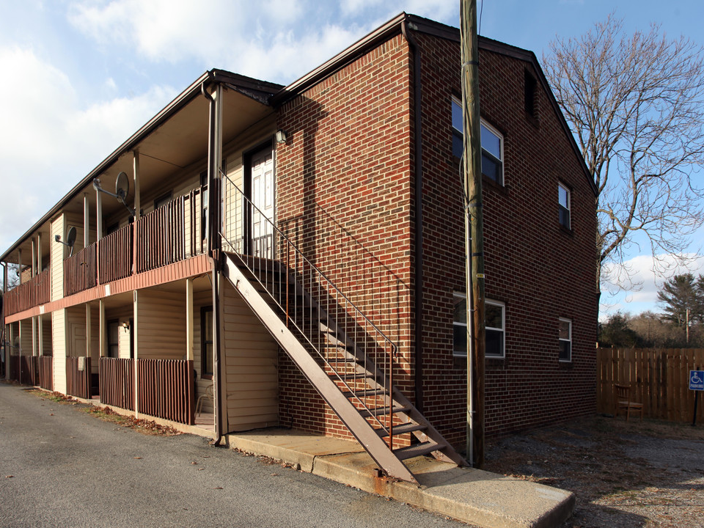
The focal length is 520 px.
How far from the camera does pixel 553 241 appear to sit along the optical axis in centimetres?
1130

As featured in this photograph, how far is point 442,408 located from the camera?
23.6ft

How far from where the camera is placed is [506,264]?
362 inches

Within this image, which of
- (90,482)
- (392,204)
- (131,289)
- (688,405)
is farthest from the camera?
(688,405)

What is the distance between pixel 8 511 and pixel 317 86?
271 inches

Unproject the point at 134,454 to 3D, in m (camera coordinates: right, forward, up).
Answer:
(-3.00, 7.04, -2.62)

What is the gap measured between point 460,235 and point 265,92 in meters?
4.12

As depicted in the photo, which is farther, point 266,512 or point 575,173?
point 575,173

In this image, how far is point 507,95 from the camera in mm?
10016

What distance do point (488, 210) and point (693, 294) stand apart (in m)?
55.8

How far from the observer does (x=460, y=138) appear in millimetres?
8479

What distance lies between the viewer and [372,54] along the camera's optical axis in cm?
760

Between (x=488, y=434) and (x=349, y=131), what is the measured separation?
5.22 meters

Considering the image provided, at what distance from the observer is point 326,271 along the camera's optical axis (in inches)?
310

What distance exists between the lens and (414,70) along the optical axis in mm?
7213

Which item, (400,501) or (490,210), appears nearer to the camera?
(400,501)

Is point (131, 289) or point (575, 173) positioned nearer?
point (131, 289)

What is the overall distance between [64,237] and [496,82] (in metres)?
12.9

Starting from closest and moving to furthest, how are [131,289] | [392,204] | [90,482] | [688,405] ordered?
[90,482]
[392,204]
[131,289]
[688,405]

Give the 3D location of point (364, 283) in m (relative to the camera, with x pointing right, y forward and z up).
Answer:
(0.18, 7.31, -0.27)

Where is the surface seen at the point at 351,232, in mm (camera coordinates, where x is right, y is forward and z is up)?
(-9, 7601, 469)

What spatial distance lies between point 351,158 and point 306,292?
7.11 ft

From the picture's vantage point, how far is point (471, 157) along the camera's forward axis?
20.2 ft
